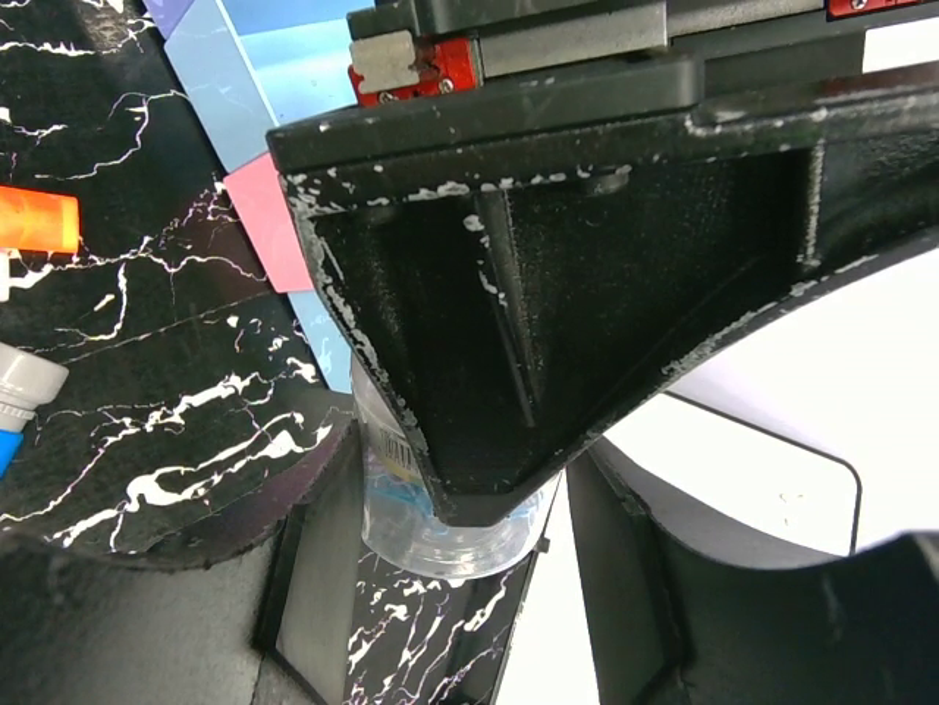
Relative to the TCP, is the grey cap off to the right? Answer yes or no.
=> no
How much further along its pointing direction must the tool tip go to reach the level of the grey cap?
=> 7.2 centimeters
